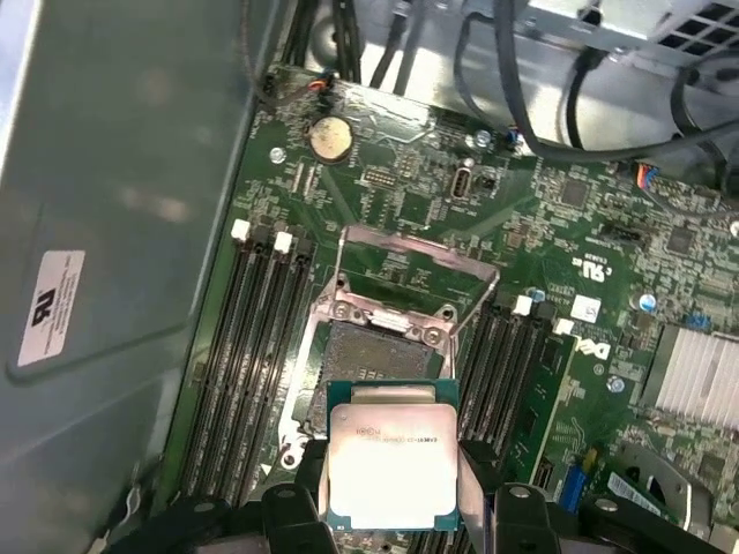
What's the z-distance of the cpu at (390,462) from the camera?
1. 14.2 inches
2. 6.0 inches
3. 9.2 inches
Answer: 2
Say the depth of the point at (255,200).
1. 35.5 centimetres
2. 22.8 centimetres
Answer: 2
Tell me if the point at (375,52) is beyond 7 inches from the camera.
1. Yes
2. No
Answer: 1
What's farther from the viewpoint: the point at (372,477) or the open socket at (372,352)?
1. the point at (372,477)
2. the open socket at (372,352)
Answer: 2
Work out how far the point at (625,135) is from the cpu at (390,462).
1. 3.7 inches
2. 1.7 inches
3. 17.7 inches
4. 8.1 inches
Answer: 4
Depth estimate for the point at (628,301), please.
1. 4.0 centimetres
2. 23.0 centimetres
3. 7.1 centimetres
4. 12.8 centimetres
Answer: 2
